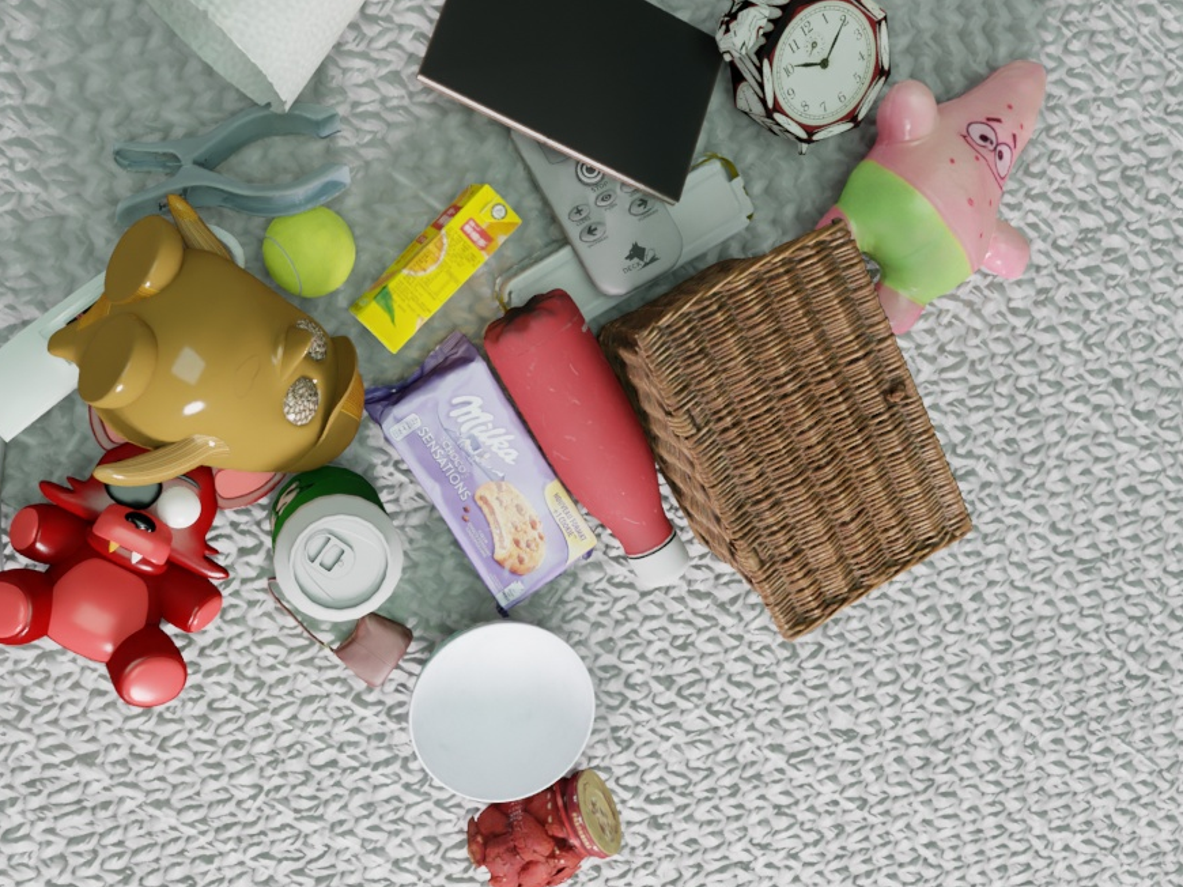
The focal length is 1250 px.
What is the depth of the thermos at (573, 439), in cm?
92.7
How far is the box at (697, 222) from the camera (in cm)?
95.1
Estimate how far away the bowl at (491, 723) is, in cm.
97.9
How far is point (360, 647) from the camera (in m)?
0.96
